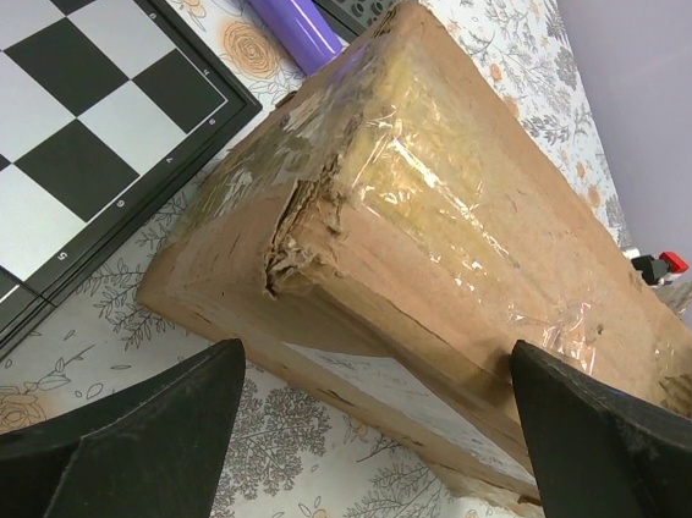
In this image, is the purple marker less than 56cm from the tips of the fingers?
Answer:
yes
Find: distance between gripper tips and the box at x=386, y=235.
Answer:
Something like 4.6cm.
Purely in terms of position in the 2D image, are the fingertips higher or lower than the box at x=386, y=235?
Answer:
In the 2D image, the fingertips appear lower than the box at x=386, y=235.
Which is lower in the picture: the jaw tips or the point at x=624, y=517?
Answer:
The point at x=624, y=517 is lower in the picture.
